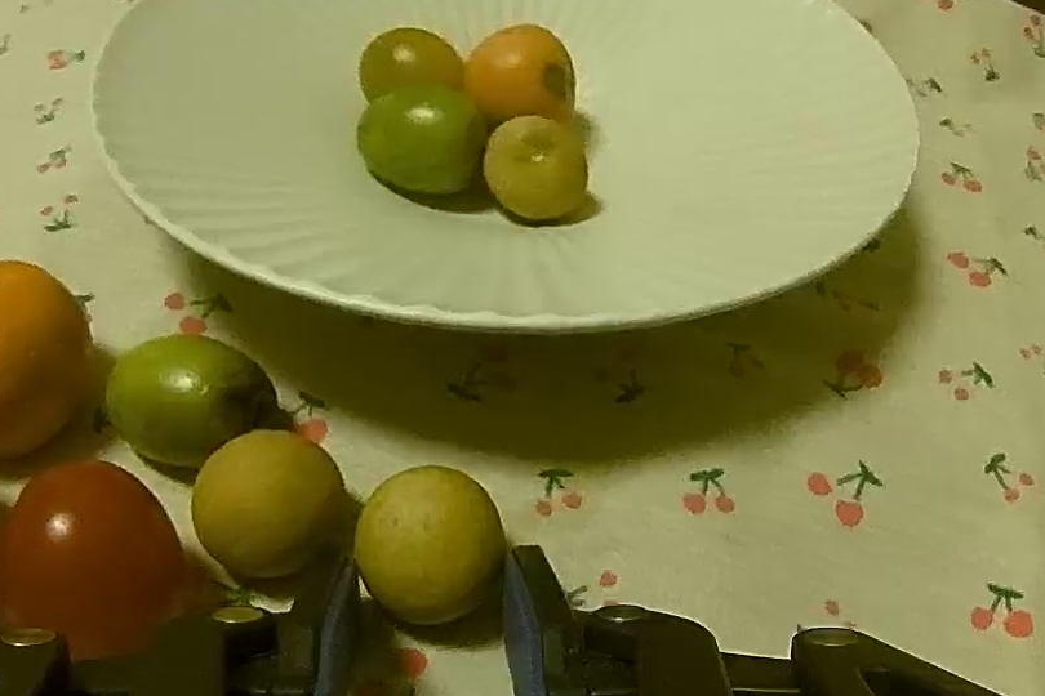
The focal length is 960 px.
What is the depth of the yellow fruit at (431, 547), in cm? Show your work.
Actual size ≈ 2.5 cm
Edges: (395, 474), (466, 616)
Size in the image = √((466 − 395)² + (616 − 474)²) = 159 px
Distance from the camera = focal length × actual size / size in the image = 960 × 2.5 / 159 = 15.1 cm
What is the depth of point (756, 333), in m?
0.22
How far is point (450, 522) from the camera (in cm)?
13.8
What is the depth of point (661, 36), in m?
0.28
